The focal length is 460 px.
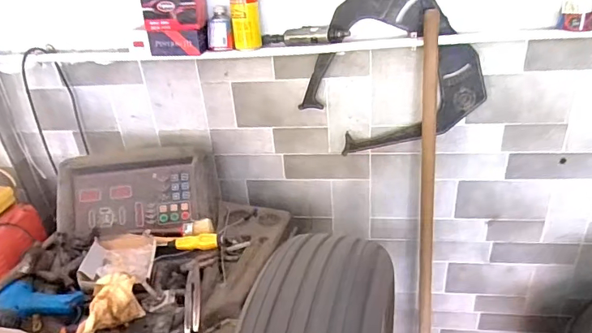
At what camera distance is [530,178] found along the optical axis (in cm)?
124.1

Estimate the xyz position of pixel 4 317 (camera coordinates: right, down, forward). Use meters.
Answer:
(-0.553, 0.287, 0.874)

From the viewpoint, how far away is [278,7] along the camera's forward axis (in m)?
1.134

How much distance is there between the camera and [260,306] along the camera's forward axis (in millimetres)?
690

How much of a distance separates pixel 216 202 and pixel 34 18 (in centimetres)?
72.0

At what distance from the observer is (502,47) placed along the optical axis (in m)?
1.076

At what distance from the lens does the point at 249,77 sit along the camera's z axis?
3.906 feet

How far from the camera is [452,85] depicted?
1128mm

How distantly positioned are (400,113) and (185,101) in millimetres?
573

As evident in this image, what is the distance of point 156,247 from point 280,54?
54.9 centimetres

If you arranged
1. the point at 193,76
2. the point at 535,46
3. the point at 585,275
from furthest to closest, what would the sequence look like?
1. the point at 585,275
2. the point at 193,76
3. the point at 535,46

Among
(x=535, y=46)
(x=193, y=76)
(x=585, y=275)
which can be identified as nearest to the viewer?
(x=535, y=46)

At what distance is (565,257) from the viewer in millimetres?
1348

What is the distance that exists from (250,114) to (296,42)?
0.236 m

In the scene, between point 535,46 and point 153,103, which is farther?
point 153,103

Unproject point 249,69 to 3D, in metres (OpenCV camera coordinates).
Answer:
(-0.119, -0.246, 1.171)

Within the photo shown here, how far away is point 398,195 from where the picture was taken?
131.2 centimetres

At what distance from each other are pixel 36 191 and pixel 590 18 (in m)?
1.516

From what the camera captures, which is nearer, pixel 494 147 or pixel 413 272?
pixel 494 147

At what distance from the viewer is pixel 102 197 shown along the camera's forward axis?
1144mm

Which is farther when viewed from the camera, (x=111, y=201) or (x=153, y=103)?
(x=153, y=103)

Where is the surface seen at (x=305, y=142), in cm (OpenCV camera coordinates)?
(2.5, -6.5, 125.7)

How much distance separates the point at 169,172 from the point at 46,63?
42.6cm
